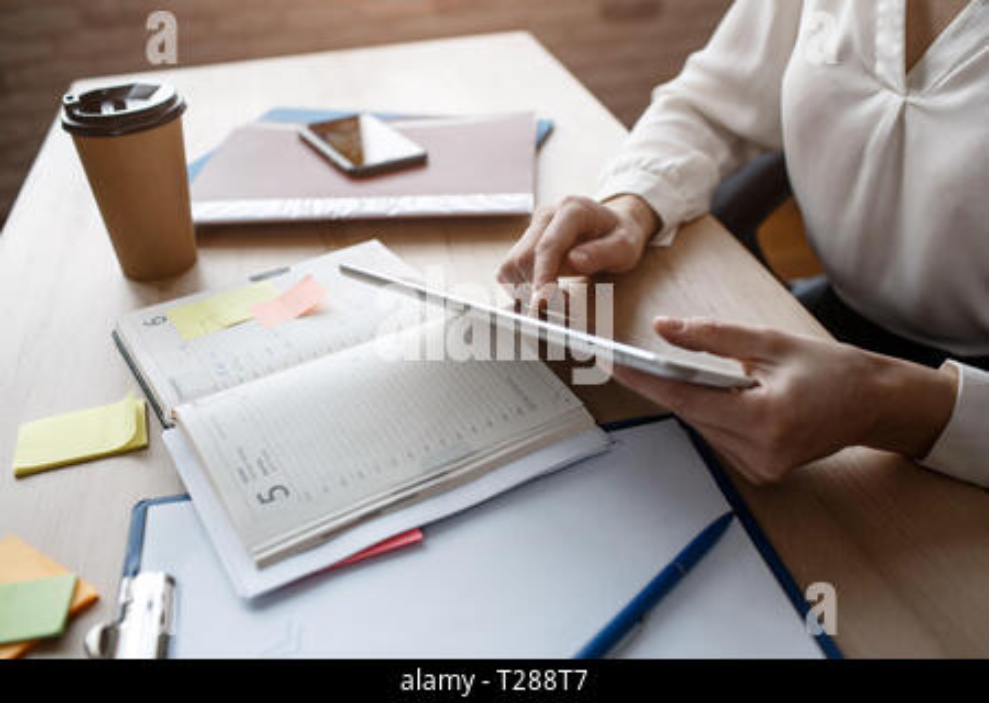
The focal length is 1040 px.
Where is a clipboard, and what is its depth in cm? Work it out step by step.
Position in the image: (502, 620)
Edges: (132, 574), (785, 574)
Span in the image = 785 − 132 = 653 px
Real span ≈ 31.0 cm
Distance = focal length × real span ÷ span in the image = 1040 × 31.0 ÷ 653 = 49.4 cm
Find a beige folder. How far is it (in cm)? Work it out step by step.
Position in the image: (412, 192)
Edges: (192, 187), (535, 165)
Span in the image = √((535 − 192)² + (187 − 165)²) = 344 px
Real span ≈ 27.0 cm
Distance = focal length × real span ÷ span in the image = 1040 × 27.0 ÷ 344 = 81.6 cm
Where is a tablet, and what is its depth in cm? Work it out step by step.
Position in the image: (570, 339)
Edges: (341, 273), (754, 383)
Span in the image = √((754 − 341)² + (383 − 273)²) = 427 px
Real span ≈ 20.7 cm
Distance = focal length × real span ÷ span in the image = 1040 × 20.7 ÷ 427 = 50.4 cm
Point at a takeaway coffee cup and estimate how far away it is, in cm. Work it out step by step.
Position in the image: (137, 172)
Edges: (113, 86), (165, 277)
Span in the image = √((165 − 113)² + (277 − 86)²) = 198 px
Real span ≈ 13.0 cm
Distance = focal length × real span ÷ span in the image = 1040 × 13.0 ÷ 198 = 68.3 cm
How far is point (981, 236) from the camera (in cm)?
65.2
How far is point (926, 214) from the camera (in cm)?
67.2
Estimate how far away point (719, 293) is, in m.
0.69
